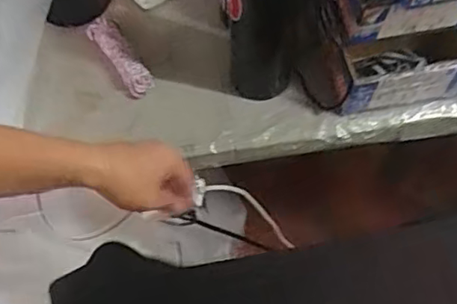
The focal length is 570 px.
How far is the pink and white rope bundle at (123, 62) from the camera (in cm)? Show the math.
Opposite edges: (94, 20), (146, 93)
Physical size: about 11.9 cm
Size in pixels = sqrt((146 - 94)^2 + (93 - 20)^2) = 90 px
Depth = focal length * physical size / size in pixels = 570 * 11.9 / 90 = 75.4 cm
